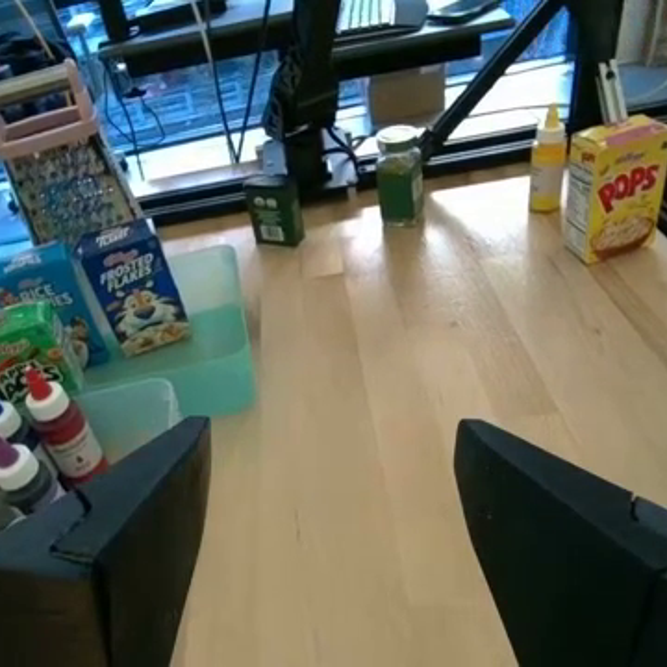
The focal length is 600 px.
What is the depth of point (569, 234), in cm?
60.7
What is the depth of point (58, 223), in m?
0.667
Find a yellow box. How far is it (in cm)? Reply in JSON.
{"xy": [617, 165], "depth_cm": 53.4}
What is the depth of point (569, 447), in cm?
43.2
